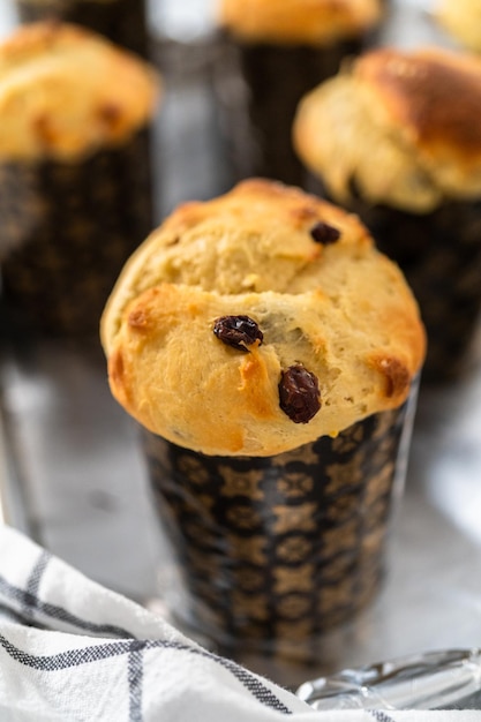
To fit around the cracked bread crust at (285, 306), the fingers should spread 7.8 cm.
The cracked bread crust at (285, 306) lies at roughly 33.4 cm from the camera.
From one end to the other, the dark raisin at (299, 393) is roughly 1.4 cm.
The width of the dark raisin at (299, 393) is 0.9 cm.
The span of the paper baking cup at (280, 534) from edge to edge is 7.2 cm.
